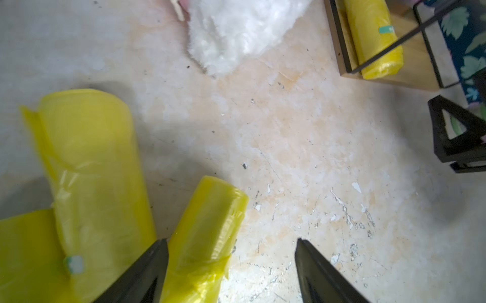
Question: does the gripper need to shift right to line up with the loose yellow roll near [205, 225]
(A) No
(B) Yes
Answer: A

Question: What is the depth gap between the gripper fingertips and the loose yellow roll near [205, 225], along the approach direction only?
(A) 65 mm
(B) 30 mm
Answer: B

